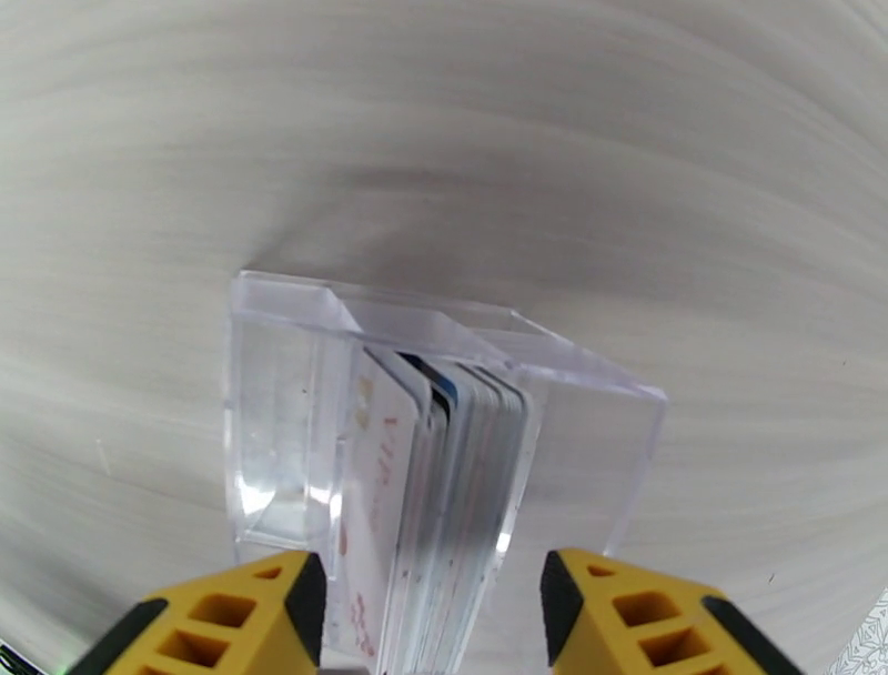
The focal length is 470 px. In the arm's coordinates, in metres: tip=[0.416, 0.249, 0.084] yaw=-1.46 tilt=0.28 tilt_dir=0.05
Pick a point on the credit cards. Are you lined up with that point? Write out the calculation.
Credit cards: pixel (389, 467)
Where the gripper would land: (453, 572)
Gap right in the picture ≈ -0.013 m
Gap up in the picture ≈ 0.023 m
Picture right, in the arm's axes = (cos(yaw), sin(yaw)) = (cos(-1.46), sin(-1.46)) = (0.111, -0.994)
Picture up, in the arm's axes = (-sin(yaw), cos(yaw)) = (0.994, 0.111)
Move = gap right × picture right + gap up × picture up = -0.013 × (0.111, -0.994) + 0.023 × (0.994, 0.111) = (0.021, 0.015) m
Target = tip + move = (0.416, 0.249) + (0.021, 0.015) = (0.437, 0.264) m
Distance to move = √(0.021² + 0.015²) = 0.026 m
Lined up (within 0.02 m)? 0.026 ≥ 0.02, so no
